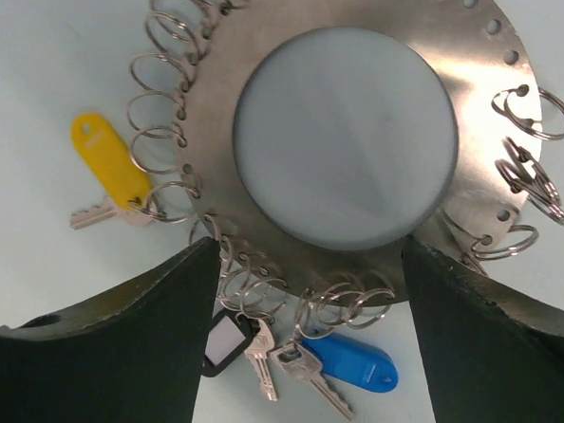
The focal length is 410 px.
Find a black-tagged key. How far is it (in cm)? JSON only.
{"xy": [233, 333], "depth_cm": 19.7}
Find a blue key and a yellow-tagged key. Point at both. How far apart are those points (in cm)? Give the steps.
Blue key: at (358, 363), depth ~ 18.5 cm
Yellow-tagged key: at (101, 147), depth ~ 18.0 cm
Gap in the image plane ~ 15.1 cm
Depth gap = 18.5 - 18.0 = 0.5 cm
Straight-line distance = sqrt(gap in the image plane**2 + depth gap**2) = sqrt(15.1**2 + 0.5**2) = 15.1 cm
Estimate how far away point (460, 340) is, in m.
0.09
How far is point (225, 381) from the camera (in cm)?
21.3
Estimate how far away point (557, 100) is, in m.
0.13
